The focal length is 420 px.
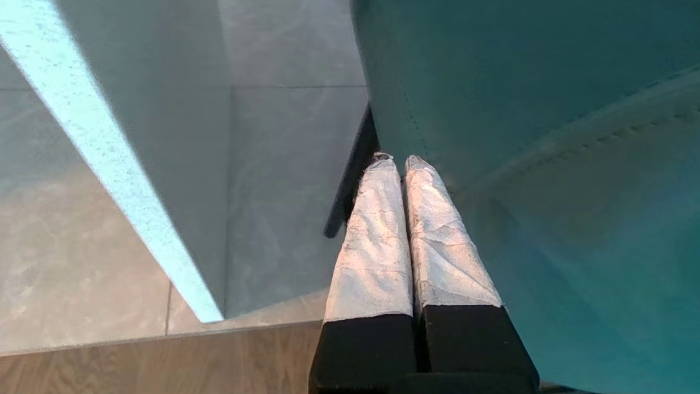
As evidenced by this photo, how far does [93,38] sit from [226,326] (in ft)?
1.97

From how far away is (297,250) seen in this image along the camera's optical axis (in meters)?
0.87

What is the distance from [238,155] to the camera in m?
0.98

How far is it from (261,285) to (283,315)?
2.91 inches

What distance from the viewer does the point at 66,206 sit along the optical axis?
2.846 ft

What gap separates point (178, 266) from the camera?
22.32 inches

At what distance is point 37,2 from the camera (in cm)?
23.3

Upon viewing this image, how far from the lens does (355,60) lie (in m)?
1.19

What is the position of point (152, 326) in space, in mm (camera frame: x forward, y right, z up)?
(759, -352, -232)

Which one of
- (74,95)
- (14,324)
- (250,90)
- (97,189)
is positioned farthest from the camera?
(250,90)

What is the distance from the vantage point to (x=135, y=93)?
0.37 meters

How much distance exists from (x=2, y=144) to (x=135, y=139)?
2.645 ft

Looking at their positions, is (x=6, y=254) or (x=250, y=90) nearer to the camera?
(x=6, y=254)

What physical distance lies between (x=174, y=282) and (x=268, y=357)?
0.24 m

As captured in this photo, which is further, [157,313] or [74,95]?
[157,313]

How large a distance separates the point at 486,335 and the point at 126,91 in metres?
0.36

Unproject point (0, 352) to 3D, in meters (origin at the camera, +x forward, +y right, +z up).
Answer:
(0.713, -0.581, -0.259)

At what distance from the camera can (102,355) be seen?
72.7 centimetres

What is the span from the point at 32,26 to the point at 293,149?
0.76m

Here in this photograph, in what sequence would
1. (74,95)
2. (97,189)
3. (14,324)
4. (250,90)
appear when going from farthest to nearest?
(250,90) > (97,189) > (14,324) > (74,95)

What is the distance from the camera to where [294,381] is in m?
0.74

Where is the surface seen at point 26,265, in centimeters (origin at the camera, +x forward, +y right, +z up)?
(79.5, -60.2, -12.7)
